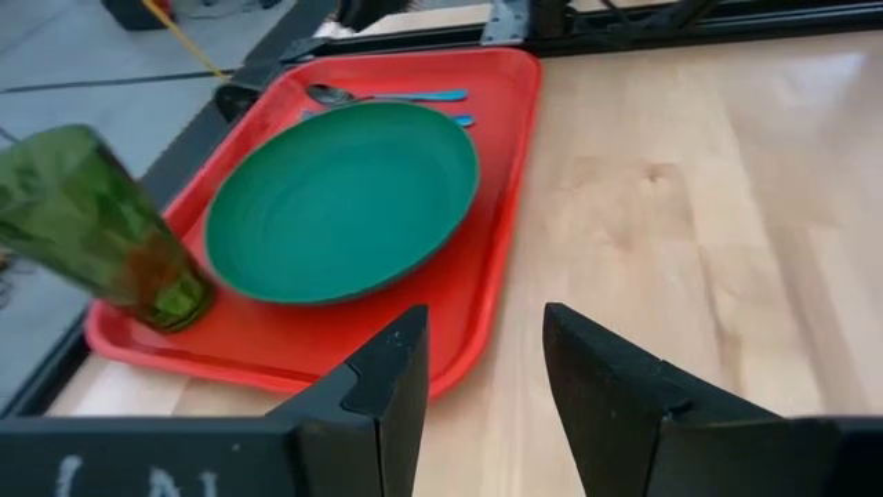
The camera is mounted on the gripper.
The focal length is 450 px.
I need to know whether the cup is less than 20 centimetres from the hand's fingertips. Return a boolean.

false

